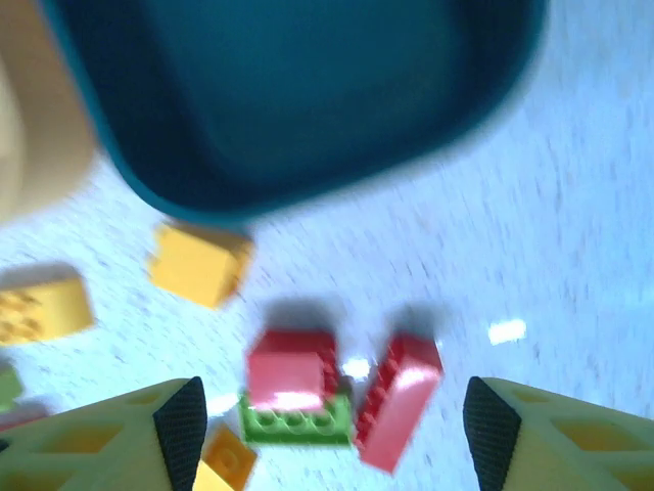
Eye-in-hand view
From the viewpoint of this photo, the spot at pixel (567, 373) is 21.0 cm away.
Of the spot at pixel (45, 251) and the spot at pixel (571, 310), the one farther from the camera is the spot at pixel (45, 251).
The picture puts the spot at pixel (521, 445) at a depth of 6.7 cm.
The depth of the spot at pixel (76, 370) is 25.0 cm.
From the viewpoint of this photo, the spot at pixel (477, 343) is 21.3 cm away.
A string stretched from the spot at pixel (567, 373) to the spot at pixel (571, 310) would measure 3.5 cm.
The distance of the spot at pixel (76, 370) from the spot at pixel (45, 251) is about 7.7 cm.
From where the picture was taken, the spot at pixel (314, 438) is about 22.6 cm away.
